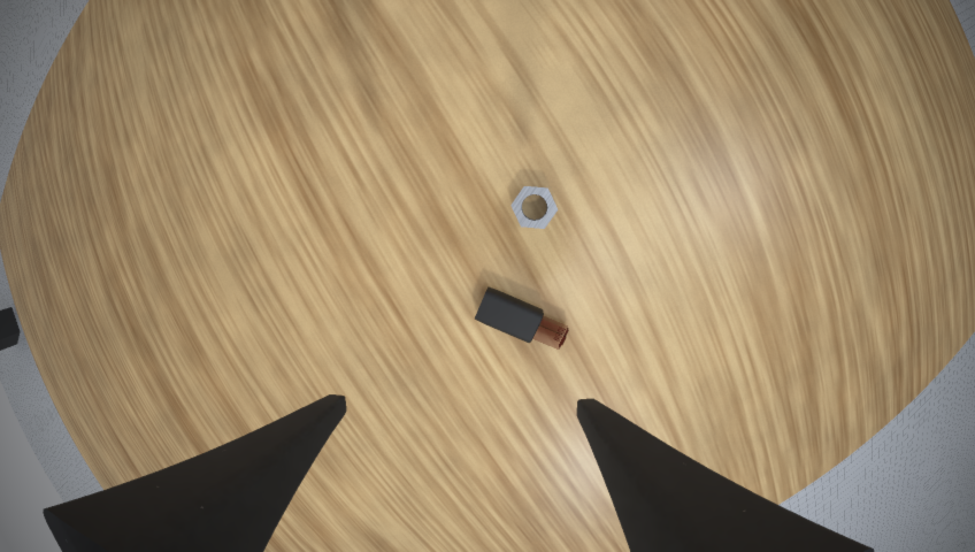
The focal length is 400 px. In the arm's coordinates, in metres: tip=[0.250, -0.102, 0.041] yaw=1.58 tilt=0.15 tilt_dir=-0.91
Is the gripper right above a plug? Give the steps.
Plug: pixel (520, 319)
Spot straight below the gripper: (493, 314)
Gap right in the image: about 0.013 m
Gap up in the image: about -0.002 m
Image right, in the arm's axes = (cos(yaw), sin(yaw)) = (cos(1.58), sin(1.58)) = (-0.009, 1.000)
Image up, in the arm's axes = (-sin(yaw), cos(yaw)) = (-1.000, -0.009)
Move = gap right * image right + gap up * image up = 0.013 * (-0.009, 1.000) + (-0.002) * (-1.000, -0.009) = (0.002, 0.013) m
Target = tip + move = (0.250, -0.102) + (0.002, 0.013) = (0.252, -0.089) m
Length of the move = sqrt(0.002^2 + 0.013^2) = 0.013 m
Lined up (within 0.02 m)? 0.013 < 0.02, so yes
